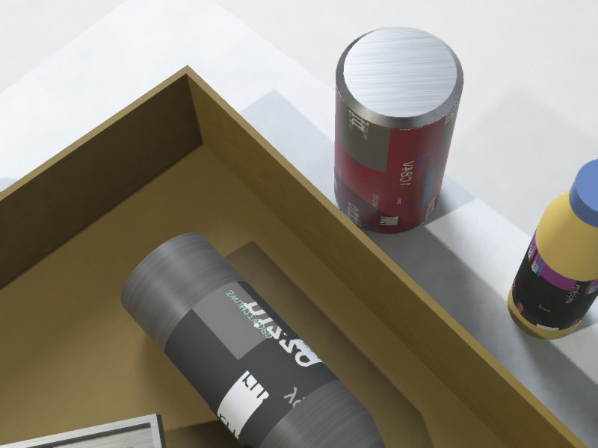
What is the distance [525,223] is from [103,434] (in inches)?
47.95

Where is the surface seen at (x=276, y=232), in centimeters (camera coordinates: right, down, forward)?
(-1.4, 0.5, 55.3)

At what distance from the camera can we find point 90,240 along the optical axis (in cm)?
55.4

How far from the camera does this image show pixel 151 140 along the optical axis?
1.790ft

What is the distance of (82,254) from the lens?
549 millimetres

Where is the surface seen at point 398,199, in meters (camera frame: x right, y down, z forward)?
(0.057, -0.014, 0.512)

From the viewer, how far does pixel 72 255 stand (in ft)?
1.802

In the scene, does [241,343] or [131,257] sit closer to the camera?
[241,343]

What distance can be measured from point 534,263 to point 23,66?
1.474 meters

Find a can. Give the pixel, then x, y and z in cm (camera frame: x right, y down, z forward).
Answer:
[394, 126], at (4.8, -4.9, 44.9)

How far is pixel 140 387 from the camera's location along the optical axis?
1.667 feet

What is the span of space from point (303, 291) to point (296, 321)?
0.019m

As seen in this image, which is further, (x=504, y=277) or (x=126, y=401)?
(x=504, y=277)

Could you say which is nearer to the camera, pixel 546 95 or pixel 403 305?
pixel 403 305

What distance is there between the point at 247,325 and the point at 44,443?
0.113m

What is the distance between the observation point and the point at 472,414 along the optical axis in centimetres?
49.6

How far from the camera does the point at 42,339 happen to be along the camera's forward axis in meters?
0.524

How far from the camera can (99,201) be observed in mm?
551
